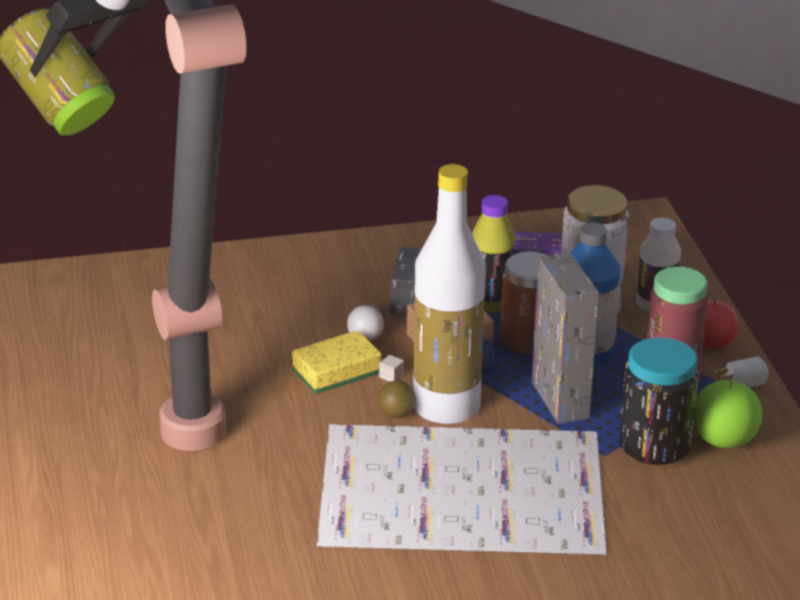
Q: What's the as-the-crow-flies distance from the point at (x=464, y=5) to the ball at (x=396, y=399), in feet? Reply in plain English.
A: Just about 10.4 ft.
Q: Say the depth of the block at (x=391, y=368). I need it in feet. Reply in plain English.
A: 7.8 ft.
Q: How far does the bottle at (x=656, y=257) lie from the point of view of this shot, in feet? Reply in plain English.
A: That's 8.1 ft.
